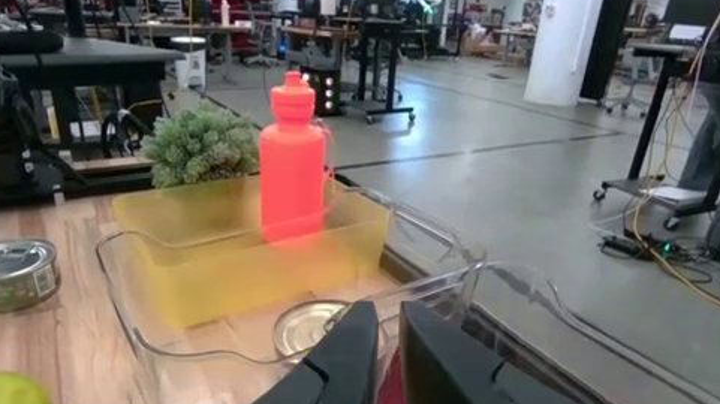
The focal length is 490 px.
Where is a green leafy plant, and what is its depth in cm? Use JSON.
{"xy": [199, 147], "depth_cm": 56.8}
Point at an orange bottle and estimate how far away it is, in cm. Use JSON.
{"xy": [292, 142], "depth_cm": 52.2}
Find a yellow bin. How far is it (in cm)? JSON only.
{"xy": [210, 273], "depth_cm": 42.1}
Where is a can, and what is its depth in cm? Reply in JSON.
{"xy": [3, 273], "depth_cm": 43.7}
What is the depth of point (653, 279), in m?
2.347
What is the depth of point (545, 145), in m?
4.531
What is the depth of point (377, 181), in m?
3.447
